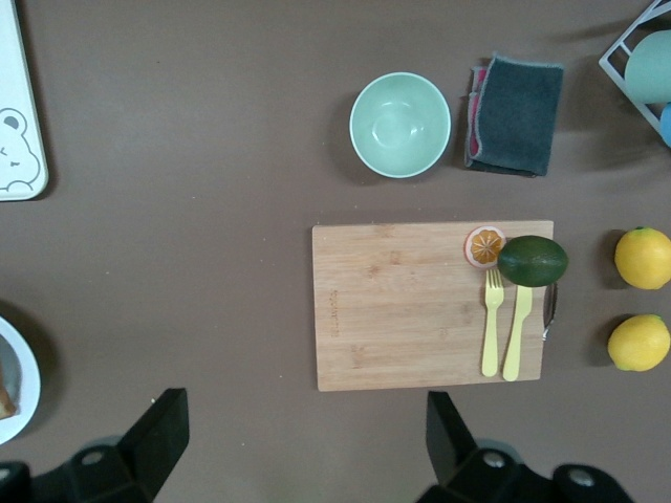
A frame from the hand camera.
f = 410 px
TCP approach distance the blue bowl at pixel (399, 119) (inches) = 15
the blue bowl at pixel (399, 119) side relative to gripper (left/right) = right
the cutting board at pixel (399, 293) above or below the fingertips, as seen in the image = above
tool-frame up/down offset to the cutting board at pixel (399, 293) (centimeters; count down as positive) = 4
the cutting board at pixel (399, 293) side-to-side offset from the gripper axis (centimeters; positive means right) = 10
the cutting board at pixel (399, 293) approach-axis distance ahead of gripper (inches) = 15
